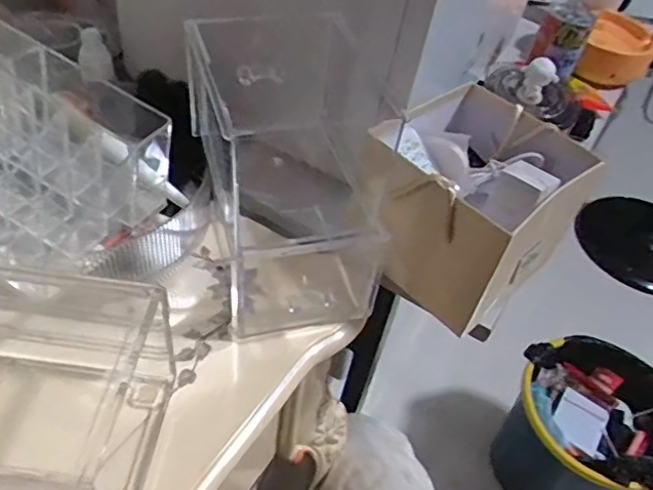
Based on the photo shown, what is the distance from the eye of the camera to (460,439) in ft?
3.723

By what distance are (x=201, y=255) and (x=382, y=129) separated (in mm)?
188

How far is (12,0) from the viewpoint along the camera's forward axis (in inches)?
24.53

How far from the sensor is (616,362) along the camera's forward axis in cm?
100.8

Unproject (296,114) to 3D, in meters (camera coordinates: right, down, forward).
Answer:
(-0.023, -0.103, 0.462)

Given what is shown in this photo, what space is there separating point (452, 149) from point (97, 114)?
29.0cm

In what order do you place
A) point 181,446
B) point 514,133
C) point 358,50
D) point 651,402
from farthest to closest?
point 651,402 → point 514,133 → point 358,50 → point 181,446

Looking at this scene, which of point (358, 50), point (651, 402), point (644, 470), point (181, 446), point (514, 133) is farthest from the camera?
point (651, 402)

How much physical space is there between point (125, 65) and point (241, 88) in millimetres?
225

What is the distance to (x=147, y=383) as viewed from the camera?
0.402 meters

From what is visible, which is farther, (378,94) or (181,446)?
(378,94)

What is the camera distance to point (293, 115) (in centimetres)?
46.1

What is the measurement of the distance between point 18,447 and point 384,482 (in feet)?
1.365

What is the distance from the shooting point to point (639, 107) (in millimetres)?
1175

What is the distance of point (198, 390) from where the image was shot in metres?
0.413

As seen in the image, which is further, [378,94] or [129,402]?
[378,94]

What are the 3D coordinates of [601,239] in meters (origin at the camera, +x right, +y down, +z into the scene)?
(0.711, -0.015, 1.519)

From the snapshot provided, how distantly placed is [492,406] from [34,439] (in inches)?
38.47

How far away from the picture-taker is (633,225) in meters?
1.583

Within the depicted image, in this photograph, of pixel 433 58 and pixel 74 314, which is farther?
pixel 433 58

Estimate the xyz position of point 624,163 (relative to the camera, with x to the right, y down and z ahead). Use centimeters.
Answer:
(73.3, -20.0, 144.3)

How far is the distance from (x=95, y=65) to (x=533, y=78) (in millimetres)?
379

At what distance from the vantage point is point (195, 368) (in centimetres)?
42.4
